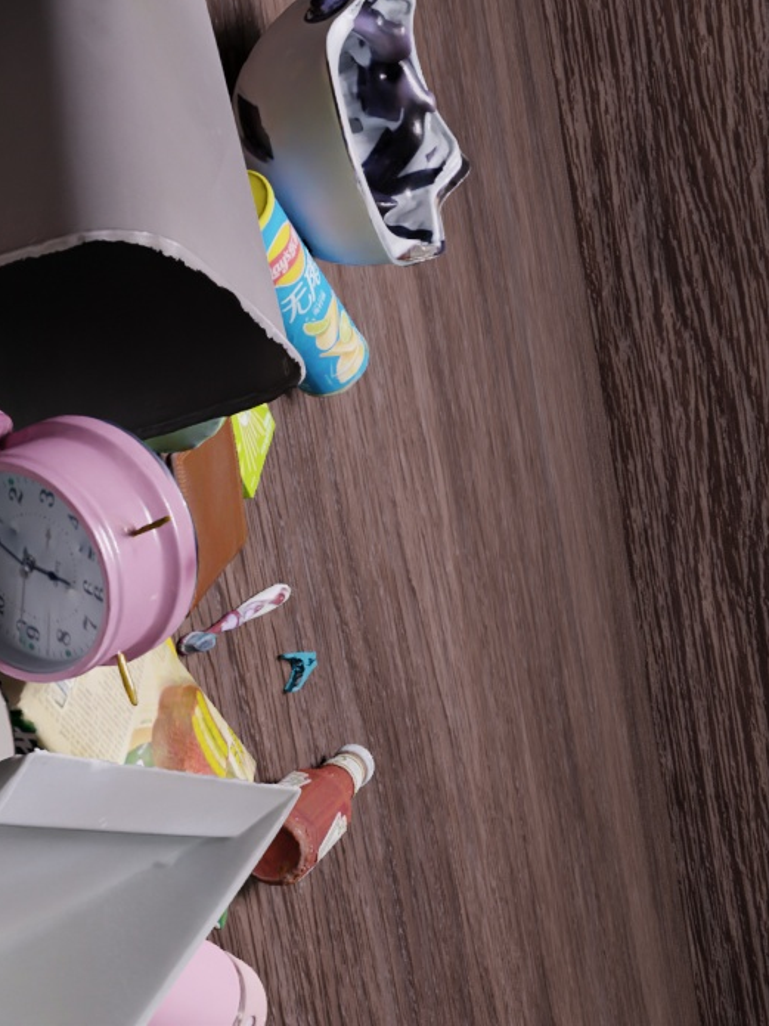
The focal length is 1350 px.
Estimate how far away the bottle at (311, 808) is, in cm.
100.6
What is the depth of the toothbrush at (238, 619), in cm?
97.7
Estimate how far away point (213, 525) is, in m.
0.89
